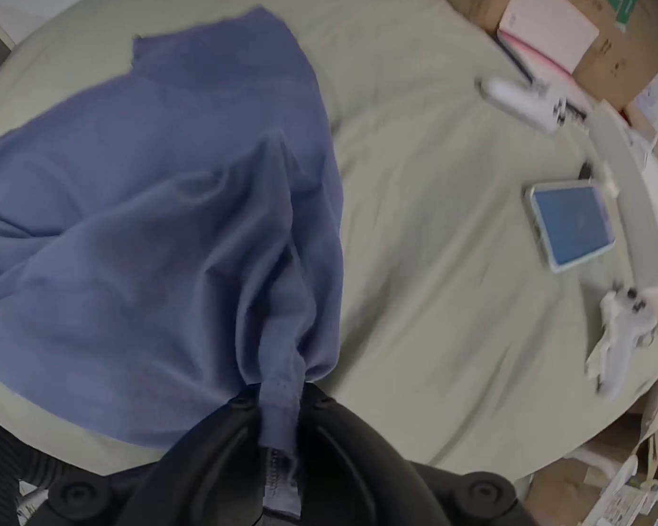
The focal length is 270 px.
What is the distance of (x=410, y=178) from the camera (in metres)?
0.182

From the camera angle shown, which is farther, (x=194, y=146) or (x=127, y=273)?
(x=194, y=146)

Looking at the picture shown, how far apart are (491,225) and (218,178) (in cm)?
19.7

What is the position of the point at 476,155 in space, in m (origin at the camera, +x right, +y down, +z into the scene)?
(0.128, -0.090, 0.199)

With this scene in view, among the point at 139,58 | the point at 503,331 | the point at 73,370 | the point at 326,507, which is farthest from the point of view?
the point at 139,58

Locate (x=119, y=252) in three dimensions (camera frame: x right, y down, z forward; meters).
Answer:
(-0.127, -0.008, 0.130)

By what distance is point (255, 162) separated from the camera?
163mm

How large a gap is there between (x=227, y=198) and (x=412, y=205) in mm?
121

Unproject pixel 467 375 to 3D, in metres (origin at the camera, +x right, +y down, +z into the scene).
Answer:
(0.091, 0.069, 0.150)

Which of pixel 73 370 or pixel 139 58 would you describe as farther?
pixel 139 58

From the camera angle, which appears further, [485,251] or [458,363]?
[485,251]

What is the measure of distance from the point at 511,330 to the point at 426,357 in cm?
7.4

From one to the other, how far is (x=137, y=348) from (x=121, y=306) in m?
0.028

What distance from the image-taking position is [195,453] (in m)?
0.052

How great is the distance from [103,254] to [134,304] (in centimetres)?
4.0

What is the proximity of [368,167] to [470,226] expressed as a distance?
83mm

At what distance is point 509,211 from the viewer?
18.9 cm

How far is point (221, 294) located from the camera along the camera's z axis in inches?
5.44

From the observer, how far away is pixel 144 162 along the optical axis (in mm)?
155

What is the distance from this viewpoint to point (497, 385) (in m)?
0.151

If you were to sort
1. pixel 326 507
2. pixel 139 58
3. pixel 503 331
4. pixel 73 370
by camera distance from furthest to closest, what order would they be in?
pixel 139 58 → pixel 503 331 → pixel 73 370 → pixel 326 507

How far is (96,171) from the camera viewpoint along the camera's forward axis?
0.149m

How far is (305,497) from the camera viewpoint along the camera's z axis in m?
0.073
